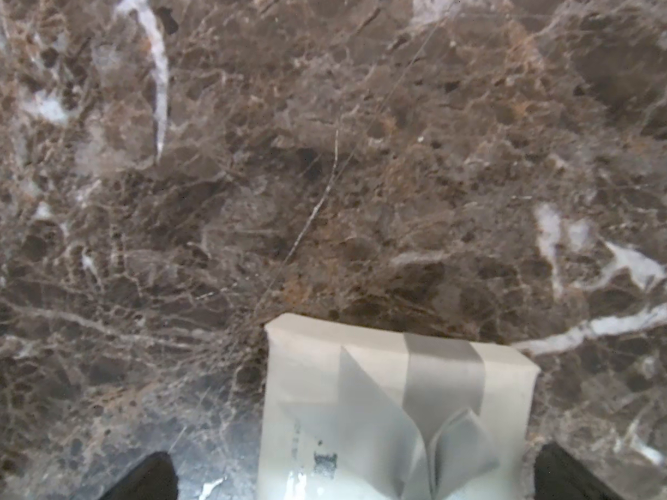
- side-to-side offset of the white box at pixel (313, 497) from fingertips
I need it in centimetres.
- 1.1 cm left
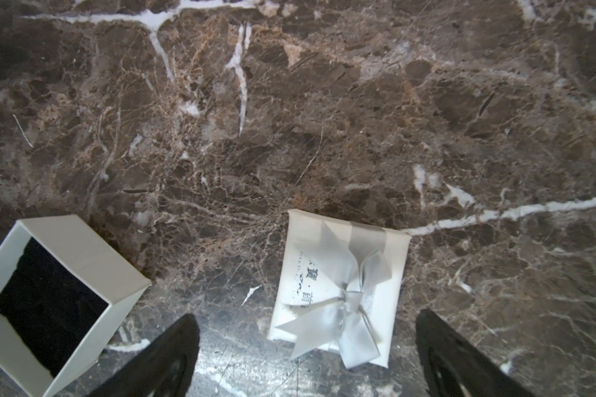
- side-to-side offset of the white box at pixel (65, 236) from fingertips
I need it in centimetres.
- 15.4 cm left
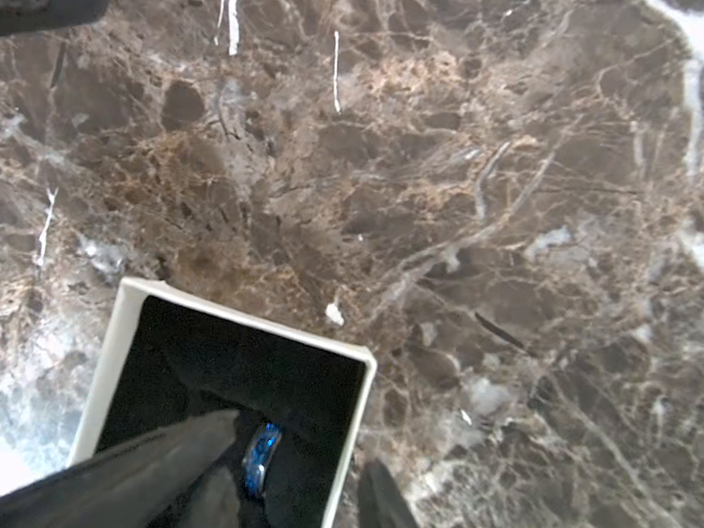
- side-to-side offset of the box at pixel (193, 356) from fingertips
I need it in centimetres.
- 3.4 cm left
